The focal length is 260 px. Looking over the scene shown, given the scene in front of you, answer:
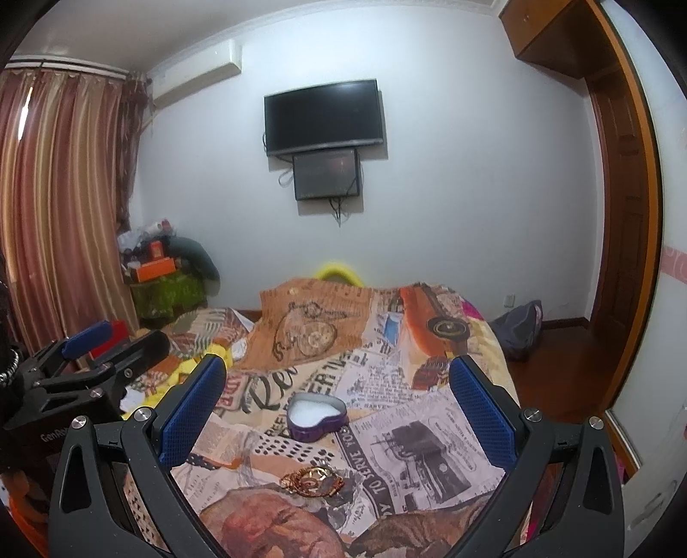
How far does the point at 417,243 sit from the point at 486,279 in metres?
0.547

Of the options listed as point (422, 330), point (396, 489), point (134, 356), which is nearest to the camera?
point (134, 356)

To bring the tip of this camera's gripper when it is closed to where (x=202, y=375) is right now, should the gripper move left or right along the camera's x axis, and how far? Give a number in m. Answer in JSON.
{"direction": "left", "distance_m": 0.054}

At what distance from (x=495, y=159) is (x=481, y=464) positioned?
1.697 metres

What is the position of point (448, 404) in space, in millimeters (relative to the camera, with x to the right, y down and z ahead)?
(206, 218, 414)

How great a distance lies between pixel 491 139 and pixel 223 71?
1.924m

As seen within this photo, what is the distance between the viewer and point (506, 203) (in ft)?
4.582

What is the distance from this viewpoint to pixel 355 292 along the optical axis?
1.064 m

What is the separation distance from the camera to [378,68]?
1278 millimetres

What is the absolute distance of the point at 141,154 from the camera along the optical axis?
67.76 inches

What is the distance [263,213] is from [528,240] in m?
1.823

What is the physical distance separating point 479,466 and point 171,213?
2335 mm

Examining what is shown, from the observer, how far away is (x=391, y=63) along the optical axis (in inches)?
49.25

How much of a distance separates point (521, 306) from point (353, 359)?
1460mm

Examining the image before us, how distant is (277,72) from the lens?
4.540 ft

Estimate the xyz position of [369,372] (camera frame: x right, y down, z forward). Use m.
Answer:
(0.076, 0.189, 0.545)

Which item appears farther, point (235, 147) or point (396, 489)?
point (235, 147)

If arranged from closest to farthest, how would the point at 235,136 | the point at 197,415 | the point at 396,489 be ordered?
the point at 197,415 → the point at 396,489 → the point at 235,136

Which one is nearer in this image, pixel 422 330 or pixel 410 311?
pixel 422 330

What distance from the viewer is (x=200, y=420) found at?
0.082 meters

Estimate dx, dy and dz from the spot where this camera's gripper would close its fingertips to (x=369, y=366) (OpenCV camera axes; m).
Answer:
(0.075, 0.145, 0.433)

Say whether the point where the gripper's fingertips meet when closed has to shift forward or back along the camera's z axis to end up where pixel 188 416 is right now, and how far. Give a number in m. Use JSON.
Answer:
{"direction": "back", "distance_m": 0.054}

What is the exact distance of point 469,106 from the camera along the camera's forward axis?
1.253 m

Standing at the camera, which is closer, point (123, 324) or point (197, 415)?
point (197, 415)

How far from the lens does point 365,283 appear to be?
1.734 meters

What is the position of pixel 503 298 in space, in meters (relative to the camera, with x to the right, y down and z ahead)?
(1.175, 0.100, 1.587)

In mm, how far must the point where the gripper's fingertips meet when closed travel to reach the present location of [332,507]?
231
